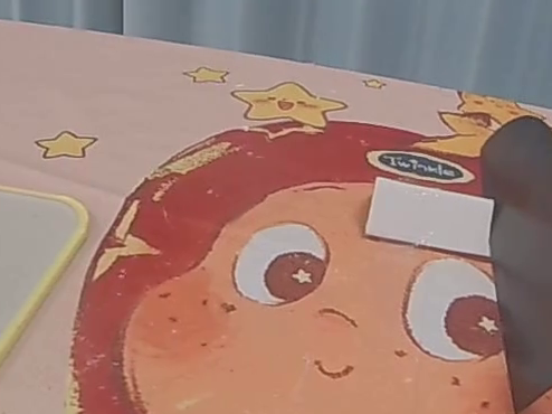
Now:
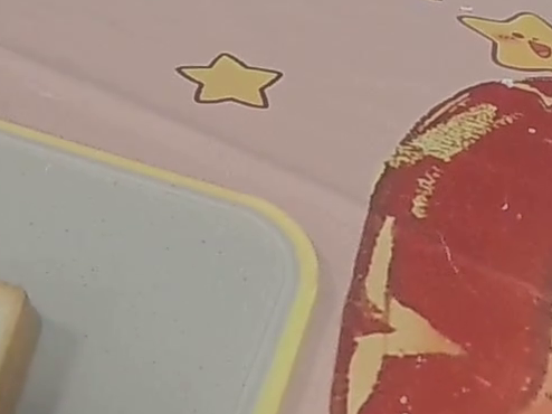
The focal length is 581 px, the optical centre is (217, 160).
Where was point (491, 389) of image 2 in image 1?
[170, 266]
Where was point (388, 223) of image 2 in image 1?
[135, 203]
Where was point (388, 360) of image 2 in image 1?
[119, 257]
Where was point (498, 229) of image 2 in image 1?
[202, 202]
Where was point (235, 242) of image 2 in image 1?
[52, 216]
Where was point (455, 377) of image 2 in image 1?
[152, 262]
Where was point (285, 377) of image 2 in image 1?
[66, 264]
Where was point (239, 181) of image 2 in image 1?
[60, 192]
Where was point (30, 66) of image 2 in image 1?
out of view
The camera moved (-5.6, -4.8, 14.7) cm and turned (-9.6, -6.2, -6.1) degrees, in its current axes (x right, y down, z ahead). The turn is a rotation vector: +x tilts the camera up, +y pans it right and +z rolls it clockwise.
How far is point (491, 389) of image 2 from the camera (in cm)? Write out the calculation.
Match in image 1: (170, 266)
Lens distortion: too large to triangulate
Depth by eye ~ 11.7 cm
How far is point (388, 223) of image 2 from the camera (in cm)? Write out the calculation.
Match in image 1: (135, 203)
Lens distortion: small
With the camera's turn undone = (135, 203) rotated by (9.6, 6.2, 6.1) degrees = (199, 100)
Shift in x = 199 - 388 = -189 px
Pixels from centre = 199 - 217 = -18 px
Depth = (focal length * move right - pixels from centre * move ahead) / shift = (581 * (-5.6) - (-18) * 14.7) / (-189) = (-3253.6 - (-264.6)) / (-189) = -2989 / (-189) = 15.8 cm
